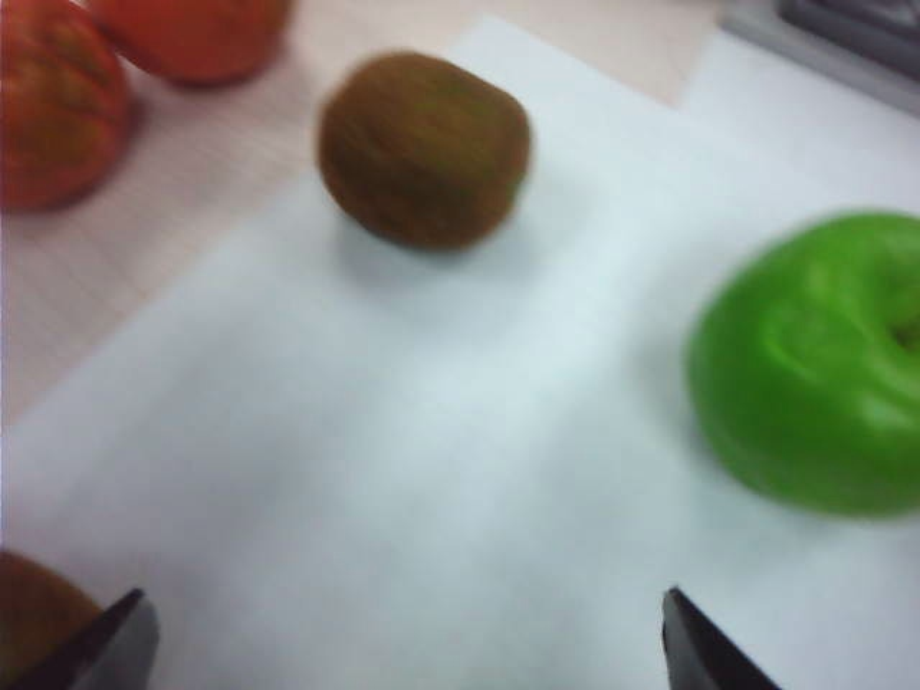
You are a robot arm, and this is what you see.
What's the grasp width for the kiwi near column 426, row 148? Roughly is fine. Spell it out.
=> seven centimetres
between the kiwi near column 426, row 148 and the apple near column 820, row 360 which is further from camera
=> the kiwi
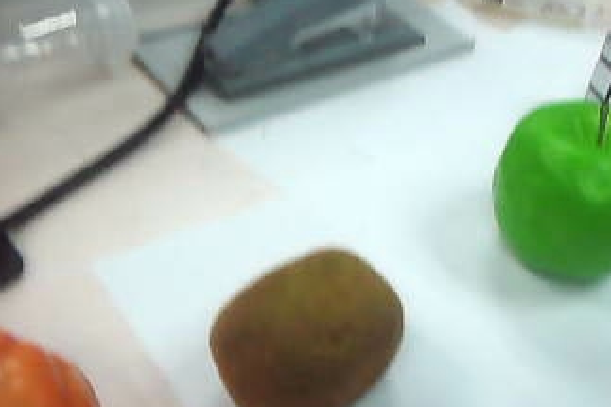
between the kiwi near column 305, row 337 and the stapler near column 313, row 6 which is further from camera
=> the stapler
